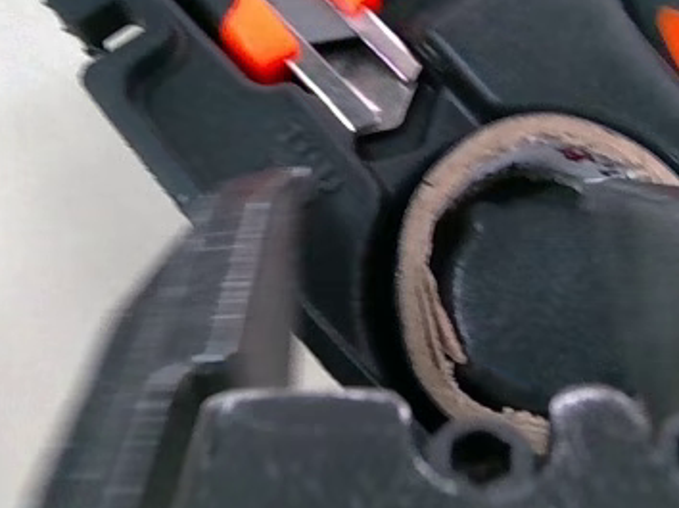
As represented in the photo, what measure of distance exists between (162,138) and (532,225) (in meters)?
0.06

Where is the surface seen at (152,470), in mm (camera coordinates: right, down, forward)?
(-15, 17, 64)

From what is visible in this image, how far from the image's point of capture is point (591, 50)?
12.3 cm

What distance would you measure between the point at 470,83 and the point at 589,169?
24mm

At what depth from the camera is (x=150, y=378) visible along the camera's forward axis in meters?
0.07

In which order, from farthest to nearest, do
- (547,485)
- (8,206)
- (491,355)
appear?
(8,206)
(491,355)
(547,485)

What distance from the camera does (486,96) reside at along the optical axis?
0.405ft

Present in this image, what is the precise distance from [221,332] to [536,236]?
2.63 inches

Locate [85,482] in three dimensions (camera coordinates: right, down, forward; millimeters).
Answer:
(-20, 18, 64)

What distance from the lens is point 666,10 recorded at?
0.13 metres

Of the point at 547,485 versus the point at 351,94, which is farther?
the point at 351,94

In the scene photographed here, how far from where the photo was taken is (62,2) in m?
0.12

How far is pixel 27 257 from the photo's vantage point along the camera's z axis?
0.15m

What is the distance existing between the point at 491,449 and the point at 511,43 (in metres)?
0.09

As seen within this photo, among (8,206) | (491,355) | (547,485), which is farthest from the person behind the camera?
(8,206)

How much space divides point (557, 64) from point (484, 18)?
0.01 m

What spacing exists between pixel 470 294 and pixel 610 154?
32 millimetres

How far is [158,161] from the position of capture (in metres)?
0.12

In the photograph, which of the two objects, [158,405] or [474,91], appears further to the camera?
[474,91]

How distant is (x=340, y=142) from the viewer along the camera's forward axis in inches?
4.80

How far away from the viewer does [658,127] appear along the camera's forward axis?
12.0 cm

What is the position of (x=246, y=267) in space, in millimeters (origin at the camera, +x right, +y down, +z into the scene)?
(-9, 1, 78)

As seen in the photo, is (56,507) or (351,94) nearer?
(56,507)
